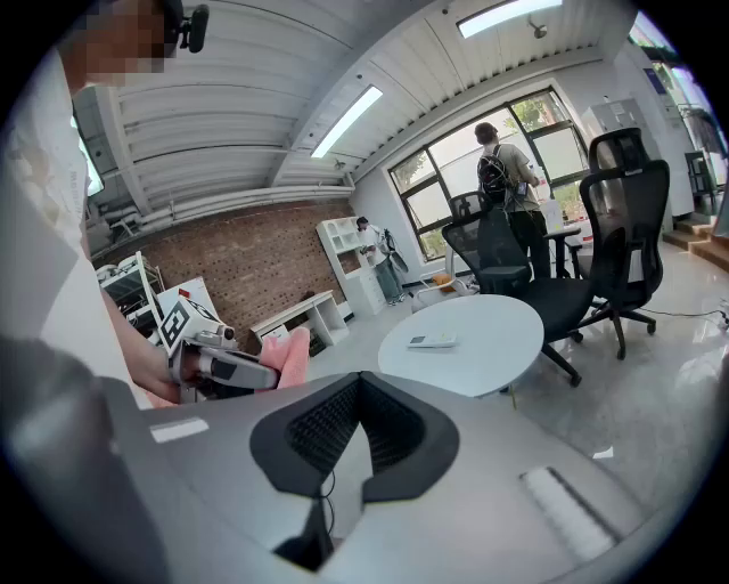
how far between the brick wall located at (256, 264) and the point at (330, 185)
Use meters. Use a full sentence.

The point at (330, 185) lies at a distance from the brick wall located at (256, 264) of about 2.45 meters.

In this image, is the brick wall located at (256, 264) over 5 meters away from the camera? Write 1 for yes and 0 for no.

0

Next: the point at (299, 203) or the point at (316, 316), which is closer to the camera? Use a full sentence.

From the camera's viewpoint, the closer of the point at (299, 203) and the point at (316, 316) is the point at (316, 316).

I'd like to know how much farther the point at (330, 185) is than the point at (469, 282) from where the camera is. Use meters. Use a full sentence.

Behind the point at (469, 282), at a greater camera distance, sits the point at (330, 185), by 1.14 meters.

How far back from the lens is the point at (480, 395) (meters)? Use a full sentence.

From where the picture was taken, the point at (480, 395) is about 0.25 meters away.

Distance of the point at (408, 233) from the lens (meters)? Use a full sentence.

From where the picture was taken, the point at (408, 233) is about 3.39 meters away.

